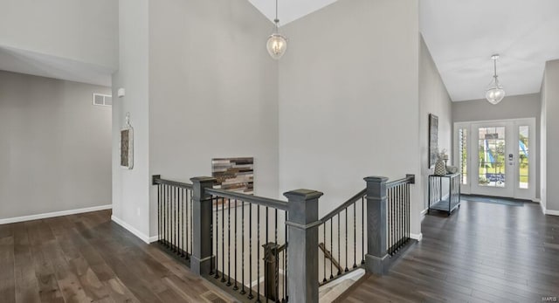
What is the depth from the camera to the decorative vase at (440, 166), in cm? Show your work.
Edge pixels: (440, 158), (440, 175)
Real size parallel to the image plane ≈ 34.0 cm
Size in pixels = 175 − 158 = 17 px
Focal length ≈ 260 px
Depth = focal length × real size ÷ size in pixels = 260 × 34.0 ÷ 17 = 520.0 cm
